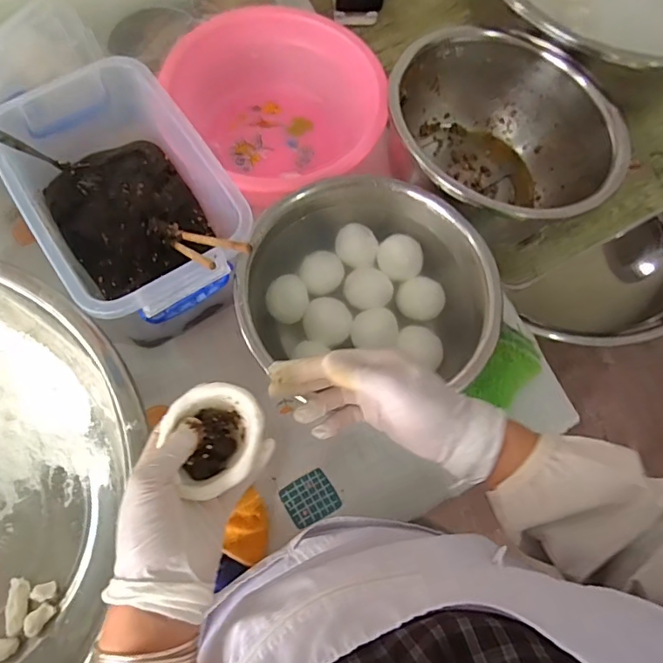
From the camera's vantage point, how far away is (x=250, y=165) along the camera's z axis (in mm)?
696

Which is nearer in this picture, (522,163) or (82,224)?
(82,224)

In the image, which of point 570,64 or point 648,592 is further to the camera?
point 570,64

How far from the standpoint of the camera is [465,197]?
57.6cm

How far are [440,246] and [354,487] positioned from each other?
11.43 inches

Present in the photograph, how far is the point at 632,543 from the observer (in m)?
0.325

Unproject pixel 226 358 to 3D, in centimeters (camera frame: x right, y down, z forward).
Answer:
(-12.7, 3.3, 58.7)

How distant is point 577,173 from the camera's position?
27.35 inches

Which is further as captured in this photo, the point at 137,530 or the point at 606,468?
the point at 606,468

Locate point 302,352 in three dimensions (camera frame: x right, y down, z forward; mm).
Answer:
(-35, 24, 561)

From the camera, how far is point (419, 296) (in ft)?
1.963

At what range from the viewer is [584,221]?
0.752 meters

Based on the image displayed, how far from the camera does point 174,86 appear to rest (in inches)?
24.94

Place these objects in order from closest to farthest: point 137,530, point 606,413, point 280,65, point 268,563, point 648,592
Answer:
point 137,530
point 648,592
point 268,563
point 280,65
point 606,413

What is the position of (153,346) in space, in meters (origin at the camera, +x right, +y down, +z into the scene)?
(-0.219, 0.019, 0.593)

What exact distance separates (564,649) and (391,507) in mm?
370

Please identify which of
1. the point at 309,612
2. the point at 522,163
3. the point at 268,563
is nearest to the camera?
the point at 309,612

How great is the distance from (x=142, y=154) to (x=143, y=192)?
4.8 centimetres

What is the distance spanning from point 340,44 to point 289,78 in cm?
8.4

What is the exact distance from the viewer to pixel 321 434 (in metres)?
0.384

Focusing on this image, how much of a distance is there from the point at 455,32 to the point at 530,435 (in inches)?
19.39

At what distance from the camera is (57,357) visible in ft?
1.712

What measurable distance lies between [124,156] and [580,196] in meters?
0.576
